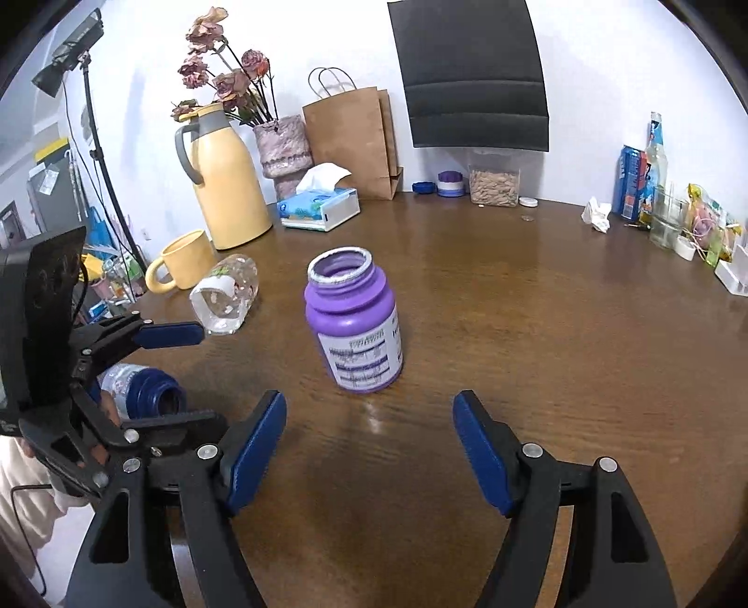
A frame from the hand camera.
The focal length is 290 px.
how long the purple plastic jar near 351,313 is?
(A) 0.11m
(B) 0.15m

(A) 0.11m

Is the purple plastic jar near 351,313 more than 0.025m in width?
(A) No
(B) Yes

(B) Yes

The brown paper bag near 349,127 from the purple plastic jar near 351,313, distance?
(A) 0.54m
(B) 0.33m

(A) 0.54m

